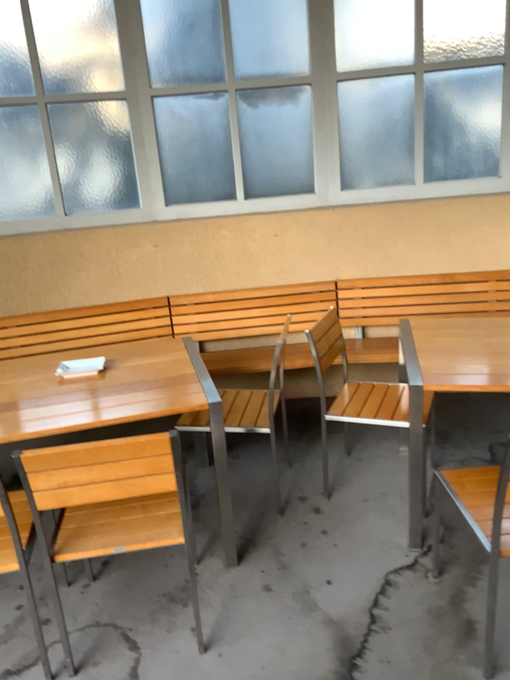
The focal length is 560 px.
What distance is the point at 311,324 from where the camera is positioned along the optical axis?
363 cm

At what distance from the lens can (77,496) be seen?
5.51 feet

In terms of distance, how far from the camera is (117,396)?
217 centimetres

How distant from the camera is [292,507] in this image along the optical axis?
2637 millimetres

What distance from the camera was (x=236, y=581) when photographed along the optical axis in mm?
2195

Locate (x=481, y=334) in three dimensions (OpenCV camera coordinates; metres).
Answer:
(1.05, 0.01, 2.62)

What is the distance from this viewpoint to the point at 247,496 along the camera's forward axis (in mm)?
2748

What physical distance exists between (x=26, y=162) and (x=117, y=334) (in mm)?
1169

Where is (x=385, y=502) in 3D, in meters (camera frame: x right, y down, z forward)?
(0.61, 0.79, 2.63)

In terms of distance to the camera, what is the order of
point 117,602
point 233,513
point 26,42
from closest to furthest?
point 117,602 < point 233,513 < point 26,42

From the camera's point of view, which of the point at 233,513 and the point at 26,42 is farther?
the point at 26,42

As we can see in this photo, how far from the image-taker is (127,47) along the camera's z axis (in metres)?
3.34

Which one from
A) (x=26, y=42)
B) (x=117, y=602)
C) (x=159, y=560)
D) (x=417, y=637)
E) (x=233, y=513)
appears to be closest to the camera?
(x=417, y=637)

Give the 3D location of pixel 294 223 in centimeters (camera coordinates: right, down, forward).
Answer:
(26, -69, 358)

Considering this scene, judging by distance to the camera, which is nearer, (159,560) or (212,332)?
(159,560)

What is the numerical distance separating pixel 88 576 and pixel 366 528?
46.3 inches

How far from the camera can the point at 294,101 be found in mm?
3523

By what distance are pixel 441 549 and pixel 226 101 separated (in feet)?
9.11

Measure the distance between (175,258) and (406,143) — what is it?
1619 mm

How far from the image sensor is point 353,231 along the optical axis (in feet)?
11.7

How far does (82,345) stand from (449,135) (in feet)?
8.43

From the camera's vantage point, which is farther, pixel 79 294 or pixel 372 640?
pixel 79 294

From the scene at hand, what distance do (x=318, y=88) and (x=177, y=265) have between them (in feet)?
4.58
